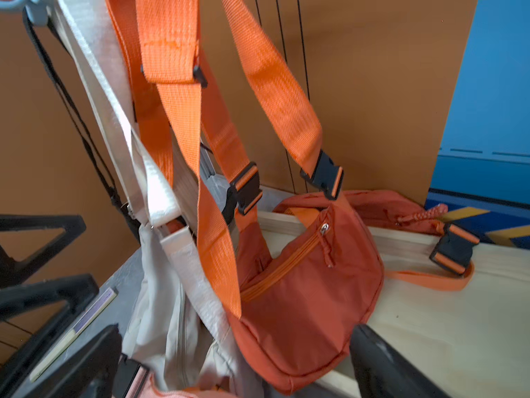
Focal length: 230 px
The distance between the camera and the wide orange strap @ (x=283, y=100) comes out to 0.204 m.
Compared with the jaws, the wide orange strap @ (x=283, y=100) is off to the right.
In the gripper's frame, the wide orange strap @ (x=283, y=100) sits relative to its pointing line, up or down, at 0.072 m up.
